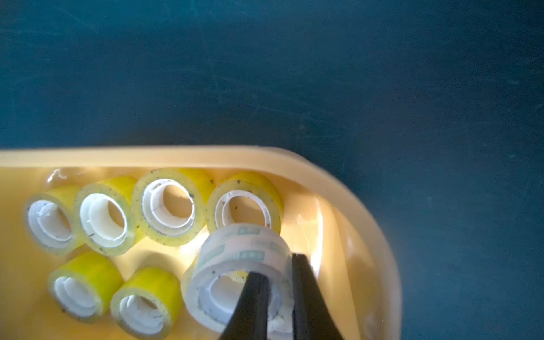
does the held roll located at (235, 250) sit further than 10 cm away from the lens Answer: No
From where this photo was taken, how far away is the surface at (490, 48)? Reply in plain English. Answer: About 9.4 cm.
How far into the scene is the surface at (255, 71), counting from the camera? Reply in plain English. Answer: 11.2 cm from the camera.
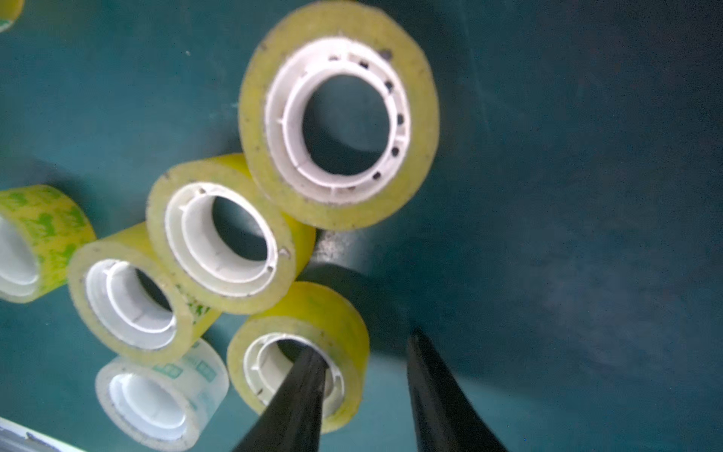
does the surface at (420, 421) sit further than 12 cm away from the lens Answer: No
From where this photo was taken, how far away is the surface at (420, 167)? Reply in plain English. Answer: About 6.5 cm.
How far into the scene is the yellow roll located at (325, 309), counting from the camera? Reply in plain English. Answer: 8.4 cm from the camera.
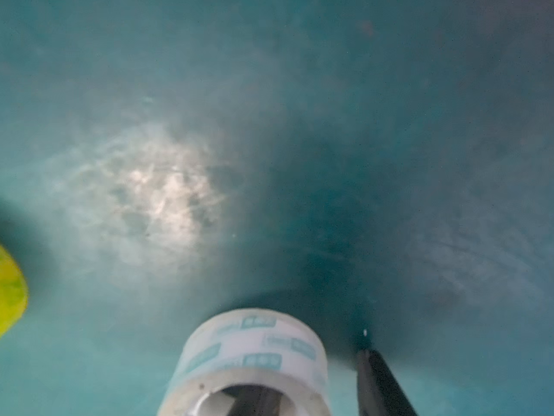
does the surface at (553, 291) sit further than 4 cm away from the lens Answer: Yes
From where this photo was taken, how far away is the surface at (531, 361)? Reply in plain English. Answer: About 9.3 cm.
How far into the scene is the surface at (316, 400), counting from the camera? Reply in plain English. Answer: 7.3 cm from the camera.
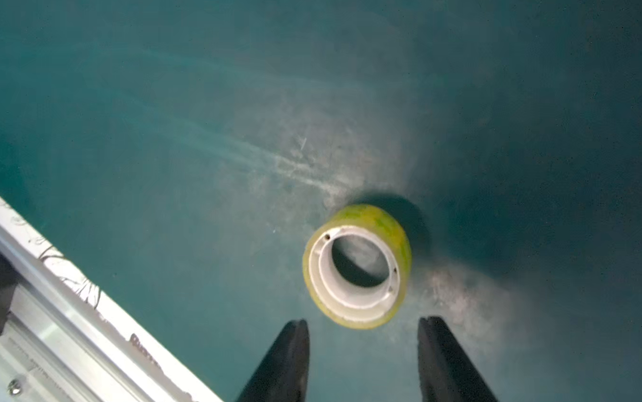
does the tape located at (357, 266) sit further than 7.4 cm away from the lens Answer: Yes
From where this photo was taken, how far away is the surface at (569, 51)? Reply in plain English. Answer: About 9.4 cm.
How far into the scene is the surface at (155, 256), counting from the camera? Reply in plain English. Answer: 17.8 cm from the camera.
